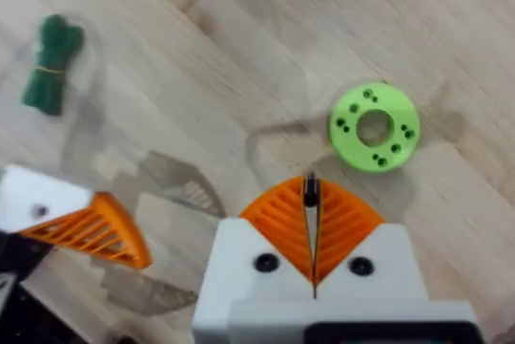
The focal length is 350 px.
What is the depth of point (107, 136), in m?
0.377
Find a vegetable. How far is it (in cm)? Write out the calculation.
Position in the image: (49, 61)
Endpoints: (39, 109), (66, 19)
Apparent size = sqrt((66 - 39)^2 + (109 - 19)^2) = 94 px
True size ≈ 9.6 cm
Distance = focal length * true size / apparent size = 350 * 9.6 / 94 = 35.7 cm
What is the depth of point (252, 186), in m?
0.379
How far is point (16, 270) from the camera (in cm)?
37.9
